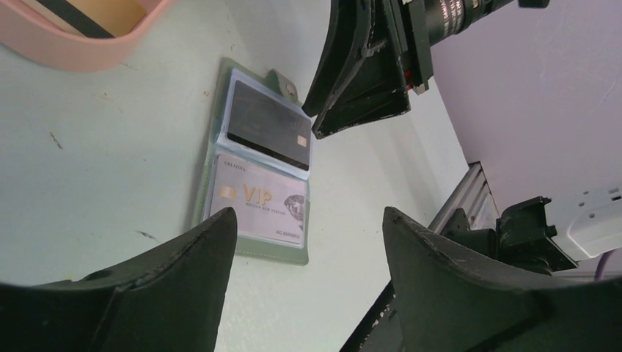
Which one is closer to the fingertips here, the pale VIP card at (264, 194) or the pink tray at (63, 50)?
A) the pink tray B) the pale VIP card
B
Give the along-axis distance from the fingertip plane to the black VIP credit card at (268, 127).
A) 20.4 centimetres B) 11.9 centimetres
B
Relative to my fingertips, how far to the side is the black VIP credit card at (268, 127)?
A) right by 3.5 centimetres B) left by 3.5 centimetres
B
